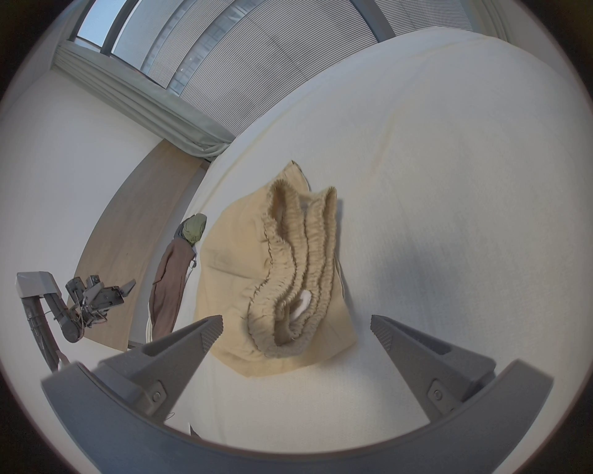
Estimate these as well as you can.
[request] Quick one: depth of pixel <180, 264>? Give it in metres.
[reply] 0.410 metres
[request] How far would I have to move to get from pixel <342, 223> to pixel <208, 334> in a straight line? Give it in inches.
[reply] 5.4 inches
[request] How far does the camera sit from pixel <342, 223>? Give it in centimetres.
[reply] 15.0 centimetres
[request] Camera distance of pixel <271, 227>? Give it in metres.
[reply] 0.145 metres
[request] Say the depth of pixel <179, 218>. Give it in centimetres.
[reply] 92.7 centimetres
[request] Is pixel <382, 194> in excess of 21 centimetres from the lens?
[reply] No
